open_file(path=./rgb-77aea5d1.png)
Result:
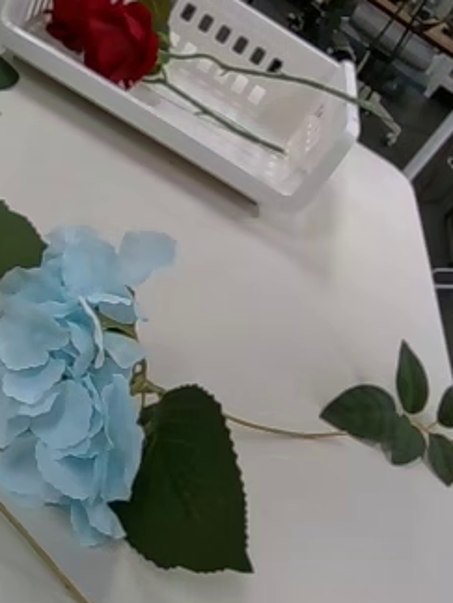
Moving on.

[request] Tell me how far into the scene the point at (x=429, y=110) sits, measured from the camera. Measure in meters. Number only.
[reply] 5.060
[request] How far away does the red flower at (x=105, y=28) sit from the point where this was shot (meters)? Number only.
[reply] 0.735
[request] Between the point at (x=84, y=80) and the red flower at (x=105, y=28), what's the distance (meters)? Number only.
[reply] 0.094
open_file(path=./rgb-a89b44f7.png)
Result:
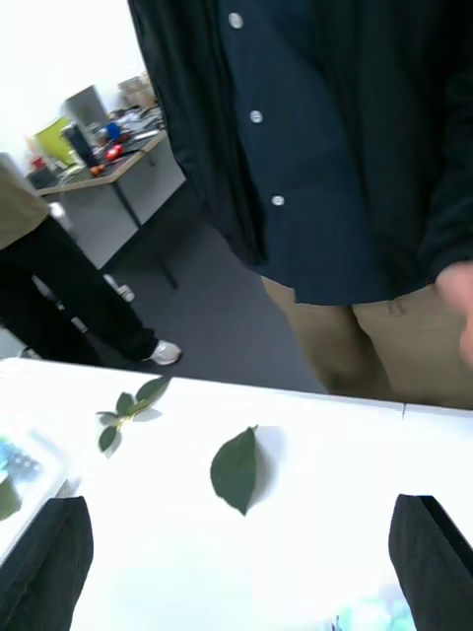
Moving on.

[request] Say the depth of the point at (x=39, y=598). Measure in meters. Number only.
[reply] 0.082
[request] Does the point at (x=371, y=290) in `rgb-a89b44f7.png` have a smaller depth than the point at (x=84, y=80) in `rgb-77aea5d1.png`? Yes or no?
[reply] yes
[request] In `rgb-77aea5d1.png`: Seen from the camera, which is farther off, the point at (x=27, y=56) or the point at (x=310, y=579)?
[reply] point at (x=27, y=56)
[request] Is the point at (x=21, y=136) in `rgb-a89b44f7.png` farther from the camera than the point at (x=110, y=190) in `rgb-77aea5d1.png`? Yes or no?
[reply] yes
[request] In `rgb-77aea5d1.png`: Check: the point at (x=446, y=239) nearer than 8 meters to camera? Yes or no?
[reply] yes
